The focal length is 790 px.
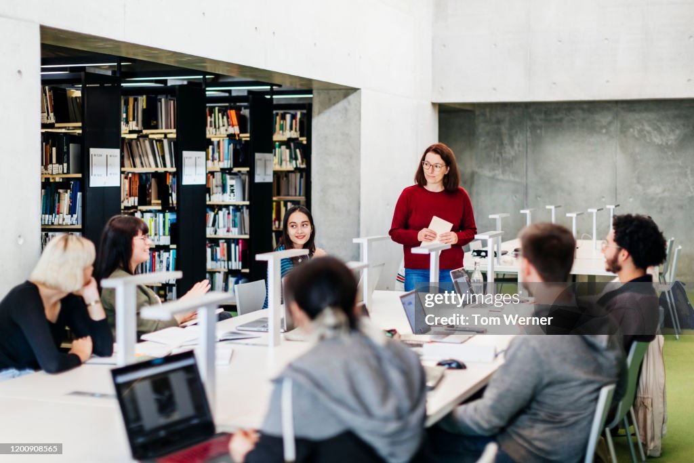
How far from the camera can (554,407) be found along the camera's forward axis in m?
2.59

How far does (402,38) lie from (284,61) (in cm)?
246

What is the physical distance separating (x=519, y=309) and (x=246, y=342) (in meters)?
1.72

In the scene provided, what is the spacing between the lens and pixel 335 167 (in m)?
7.45

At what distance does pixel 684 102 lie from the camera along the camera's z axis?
10086 mm

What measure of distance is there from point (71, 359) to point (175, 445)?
1044mm

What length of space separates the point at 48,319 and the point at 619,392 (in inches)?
89.1

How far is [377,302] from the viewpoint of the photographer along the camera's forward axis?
16.4ft

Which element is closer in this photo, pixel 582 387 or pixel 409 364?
pixel 409 364

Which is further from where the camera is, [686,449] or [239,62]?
[239,62]

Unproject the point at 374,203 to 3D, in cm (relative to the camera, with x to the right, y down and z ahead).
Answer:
(27, -27, 770)

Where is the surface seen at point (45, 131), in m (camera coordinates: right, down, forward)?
(-2.39, -0.79, 6.25)

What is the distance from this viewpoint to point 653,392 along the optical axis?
3.79 m

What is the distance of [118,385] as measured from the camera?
2178mm

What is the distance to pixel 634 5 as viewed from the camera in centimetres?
848

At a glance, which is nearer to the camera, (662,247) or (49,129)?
(662,247)

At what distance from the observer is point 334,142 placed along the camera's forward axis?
7.44 meters

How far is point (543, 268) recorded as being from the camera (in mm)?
2670

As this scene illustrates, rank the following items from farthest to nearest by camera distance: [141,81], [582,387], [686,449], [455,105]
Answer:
1. [455,105]
2. [141,81]
3. [686,449]
4. [582,387]

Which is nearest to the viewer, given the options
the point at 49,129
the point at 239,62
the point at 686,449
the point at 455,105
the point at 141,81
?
the point at 686,449

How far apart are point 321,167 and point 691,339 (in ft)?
12.4

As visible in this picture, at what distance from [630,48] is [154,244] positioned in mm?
5410

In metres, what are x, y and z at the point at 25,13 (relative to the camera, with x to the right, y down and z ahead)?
(-1.51, -1.02, 3.71)
